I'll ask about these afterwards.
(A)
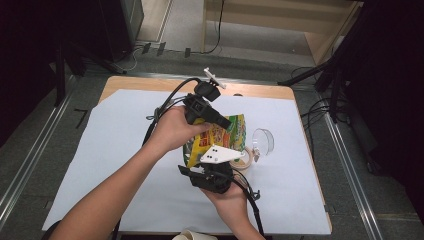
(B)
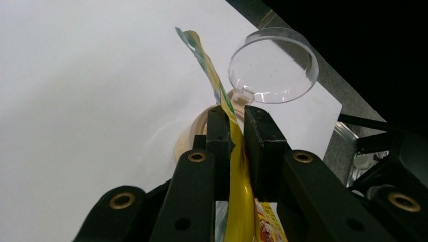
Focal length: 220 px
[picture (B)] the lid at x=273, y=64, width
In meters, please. 0.075
